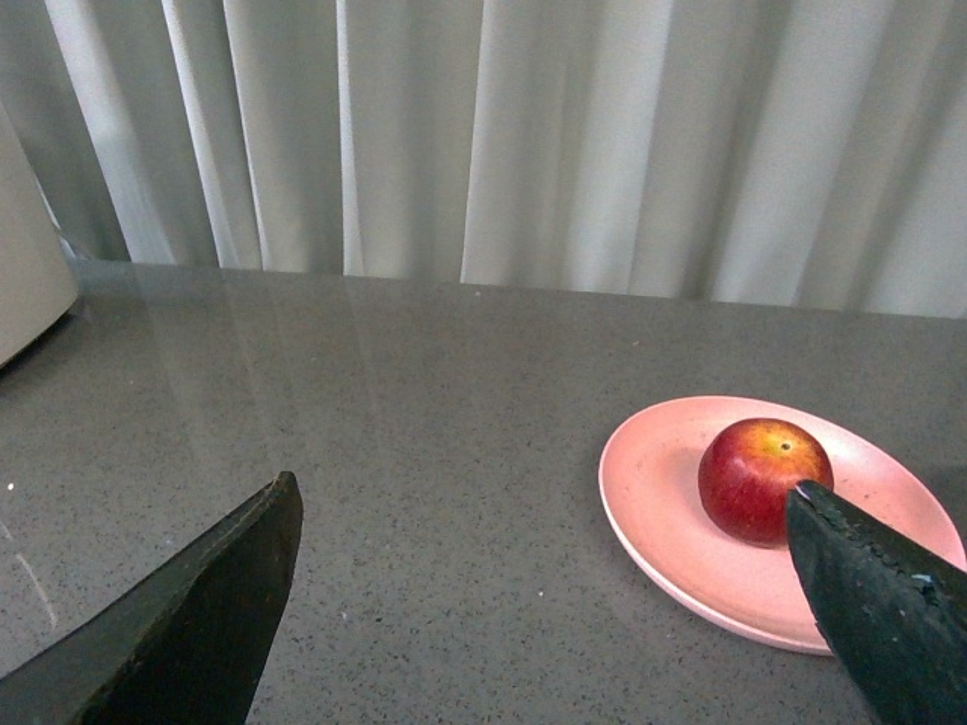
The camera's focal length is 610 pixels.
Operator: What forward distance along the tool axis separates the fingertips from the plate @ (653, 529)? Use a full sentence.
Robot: The gripper's remaining advance to be level with the plate @ (653, 529) is 0.221 m.
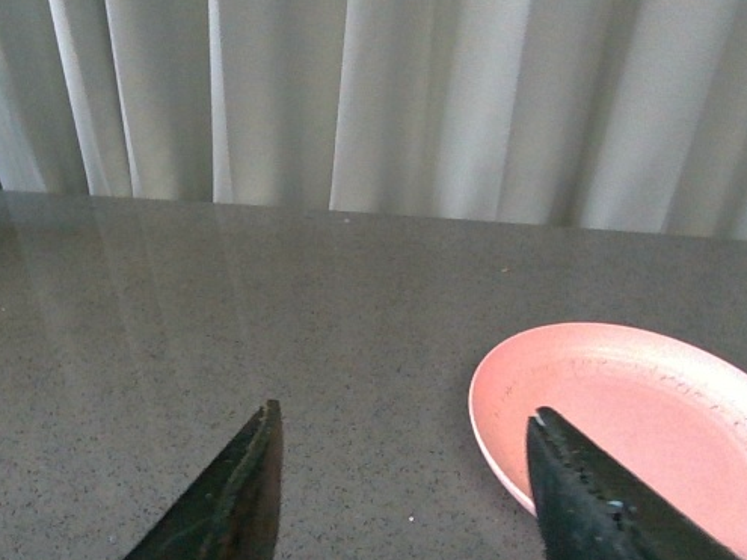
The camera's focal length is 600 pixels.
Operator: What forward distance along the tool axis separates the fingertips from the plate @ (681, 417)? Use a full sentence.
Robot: The gripper's remaining advance to be level with the plate @ (681, 417) is 0.259 m.
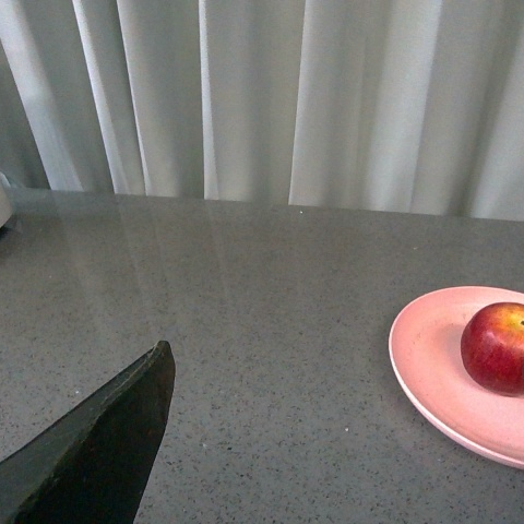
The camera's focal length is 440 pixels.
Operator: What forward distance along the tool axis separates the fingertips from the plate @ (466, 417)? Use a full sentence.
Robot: The gripper's remaining advance to be level with the plate @ (466, 417) is 0.182 m.
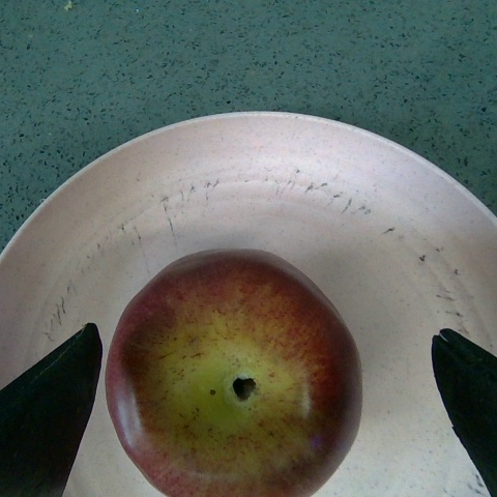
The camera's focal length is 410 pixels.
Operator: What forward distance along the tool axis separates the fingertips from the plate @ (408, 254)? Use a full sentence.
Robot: The gripper's remaining advance to be level with the plate @ (408, 254) is 0.078 m.
